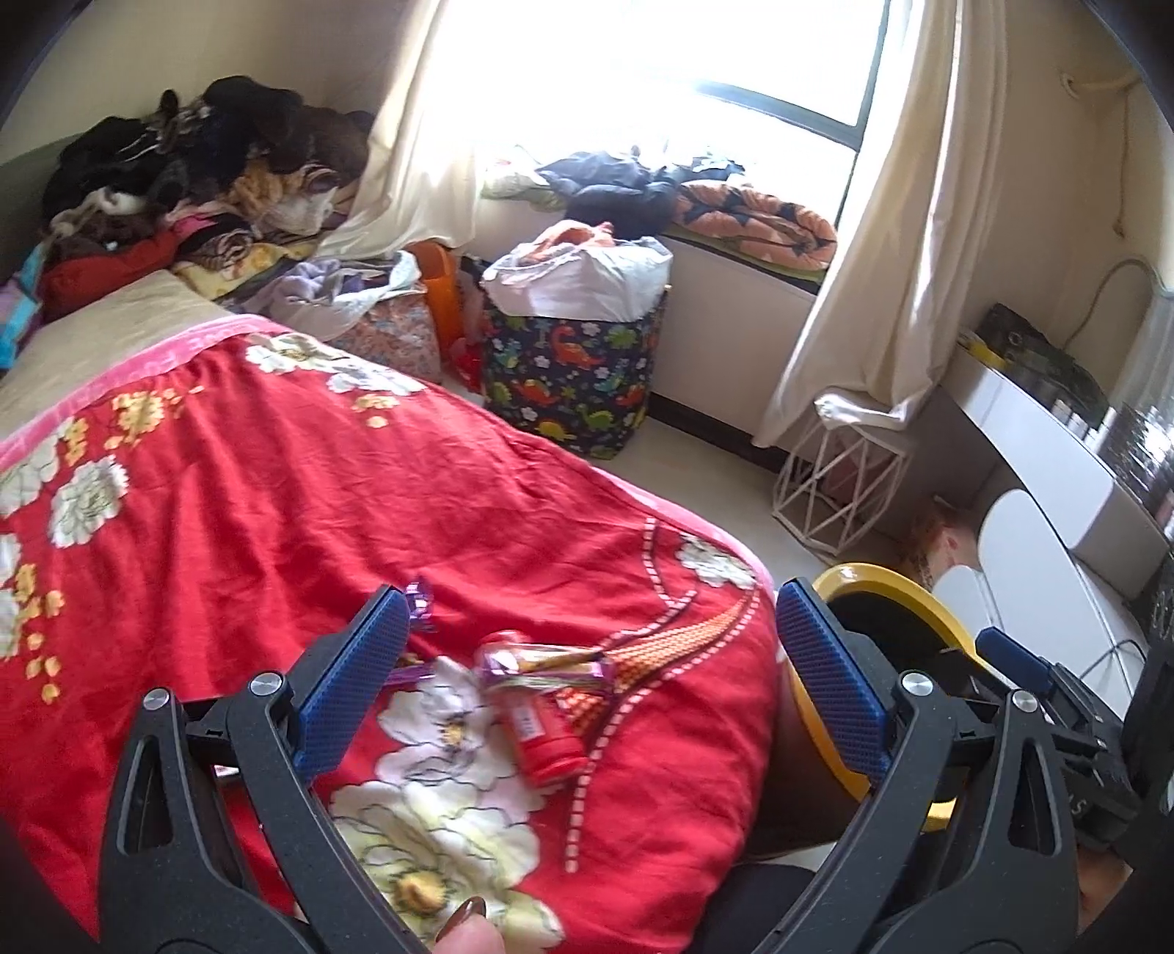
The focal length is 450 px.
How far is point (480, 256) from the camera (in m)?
1.546
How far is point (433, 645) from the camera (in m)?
0.241
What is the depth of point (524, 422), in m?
1.307
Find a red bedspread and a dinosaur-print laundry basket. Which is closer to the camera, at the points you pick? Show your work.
Red bedspread: at (210, 518), depth ≈ 24.4 cm
Dinosaur-print laundry basket: at (569, 382), depth ≈ 117.9 cm
Compare the depths: 24.4 < 117.9
Closer: red bedspread
